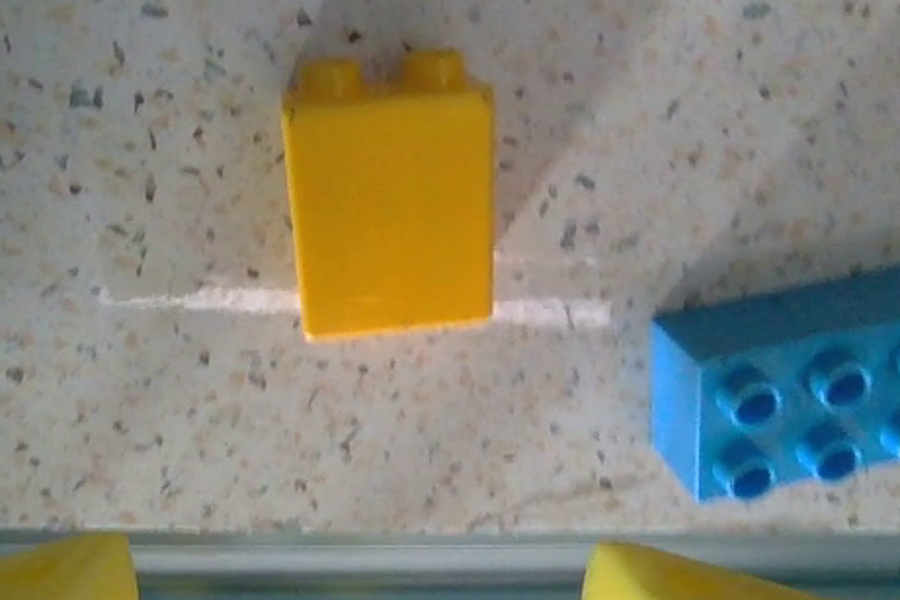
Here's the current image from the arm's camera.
the yellow brick seen at (389,194) breadth ... 1.2 inches.
lens-to-blue brick seen at (826,376) distance ... 5.1 inches.
the yellow brick seen at (389,194) camera distance ... 4.6 inches.
direct distance the yellow brick seen at (389,194)–the blue brick seen at (826,376) ... 3.2 inches.
